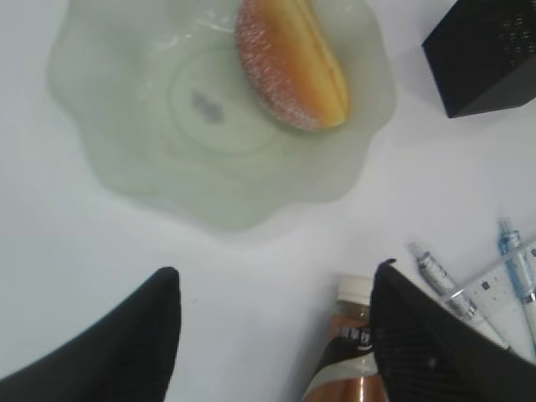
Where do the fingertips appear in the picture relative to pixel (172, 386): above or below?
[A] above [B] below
[A]
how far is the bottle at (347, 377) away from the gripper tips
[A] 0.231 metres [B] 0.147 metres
[B]
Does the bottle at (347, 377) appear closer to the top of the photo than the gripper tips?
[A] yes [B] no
[B]
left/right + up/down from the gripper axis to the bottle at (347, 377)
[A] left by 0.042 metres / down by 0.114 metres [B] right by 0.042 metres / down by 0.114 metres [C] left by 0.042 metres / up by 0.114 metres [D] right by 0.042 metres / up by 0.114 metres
[B]
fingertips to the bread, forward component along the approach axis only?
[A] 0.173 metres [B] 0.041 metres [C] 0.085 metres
[A]
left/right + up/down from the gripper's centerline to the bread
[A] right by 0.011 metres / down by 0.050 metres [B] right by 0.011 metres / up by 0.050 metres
[B]
